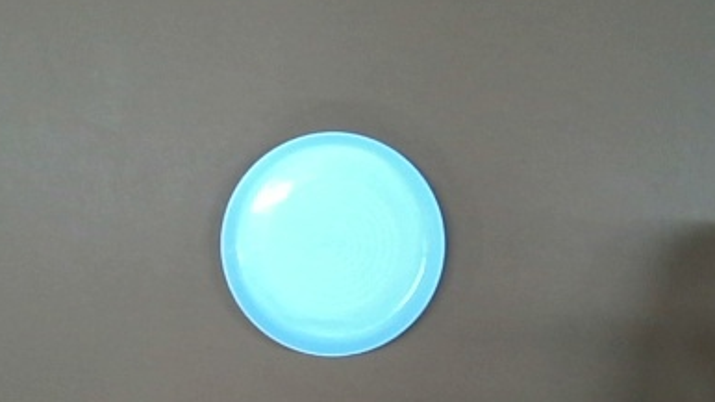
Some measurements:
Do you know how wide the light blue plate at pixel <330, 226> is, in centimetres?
18.6 centimetres
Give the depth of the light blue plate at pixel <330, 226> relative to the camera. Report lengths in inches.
23.9 inches
